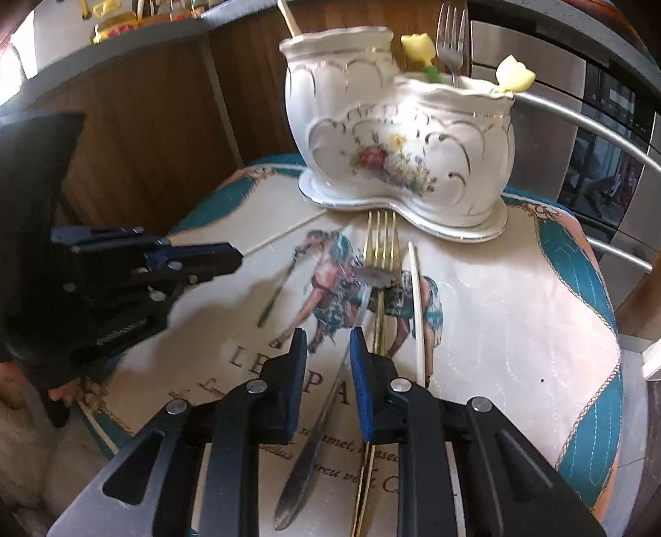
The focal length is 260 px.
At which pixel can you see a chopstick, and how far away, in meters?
(417, 301), 0.154 meters

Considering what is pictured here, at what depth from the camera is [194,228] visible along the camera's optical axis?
0.797 ft

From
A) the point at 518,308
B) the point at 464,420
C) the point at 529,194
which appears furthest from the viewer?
the point at 529,194

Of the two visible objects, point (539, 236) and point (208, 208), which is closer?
point (539, 236)

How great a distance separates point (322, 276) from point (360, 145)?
0.305 ft

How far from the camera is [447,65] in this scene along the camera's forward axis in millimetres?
143

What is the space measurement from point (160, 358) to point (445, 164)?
0.726 feet

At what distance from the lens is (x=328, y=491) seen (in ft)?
0.29

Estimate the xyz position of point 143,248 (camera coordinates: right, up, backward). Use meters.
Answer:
(-0.115, 0.013, -0.132)

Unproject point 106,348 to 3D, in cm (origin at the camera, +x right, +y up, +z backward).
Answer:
(-8.8, -3.1, -7.2)

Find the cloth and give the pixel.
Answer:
(521, 301)

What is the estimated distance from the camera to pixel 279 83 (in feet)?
1.25

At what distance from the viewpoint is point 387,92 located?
5.36 inches

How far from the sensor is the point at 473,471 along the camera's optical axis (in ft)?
0.15

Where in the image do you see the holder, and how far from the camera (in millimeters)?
[406, 134], 138 millimeters

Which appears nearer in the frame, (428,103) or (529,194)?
(428,103)

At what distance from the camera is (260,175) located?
28.8cm

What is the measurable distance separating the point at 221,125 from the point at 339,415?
0.56m

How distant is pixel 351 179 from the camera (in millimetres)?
189

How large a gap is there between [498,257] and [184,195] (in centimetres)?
49.7

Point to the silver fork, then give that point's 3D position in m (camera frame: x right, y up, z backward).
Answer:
[327,408], at (-0.001, -0.071, -0.120)
